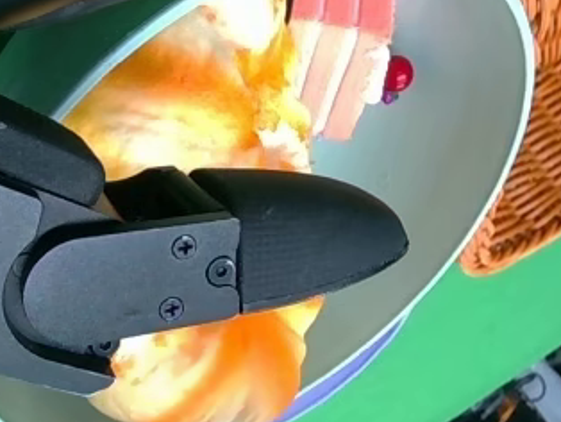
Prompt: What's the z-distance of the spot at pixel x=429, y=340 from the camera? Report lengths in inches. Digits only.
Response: 23.8

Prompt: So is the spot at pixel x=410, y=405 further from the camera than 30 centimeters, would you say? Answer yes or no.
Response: Yes

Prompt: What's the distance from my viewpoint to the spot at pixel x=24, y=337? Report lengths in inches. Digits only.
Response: 4.4

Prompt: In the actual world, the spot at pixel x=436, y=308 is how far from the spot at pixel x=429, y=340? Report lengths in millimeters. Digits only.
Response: 51

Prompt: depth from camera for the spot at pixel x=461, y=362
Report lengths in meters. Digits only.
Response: 0.681

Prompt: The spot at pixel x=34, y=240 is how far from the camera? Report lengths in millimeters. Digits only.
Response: 105

